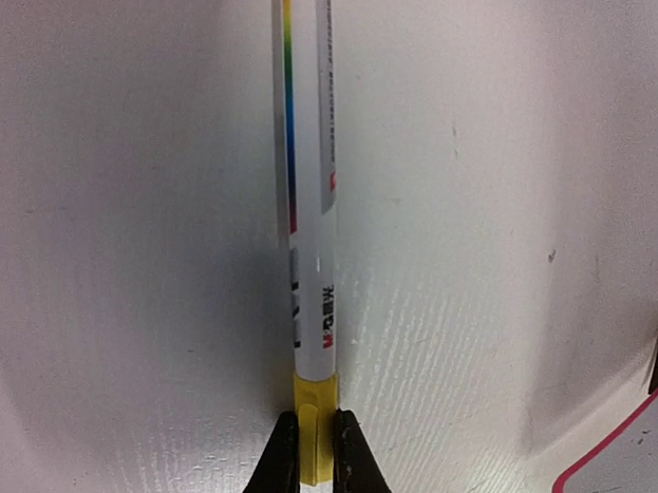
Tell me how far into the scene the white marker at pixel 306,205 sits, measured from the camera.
Approx. 8.2 cm.
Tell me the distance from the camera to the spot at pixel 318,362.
Approx. 8.4 cm.
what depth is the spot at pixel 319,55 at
Approx. 7.6 cm.
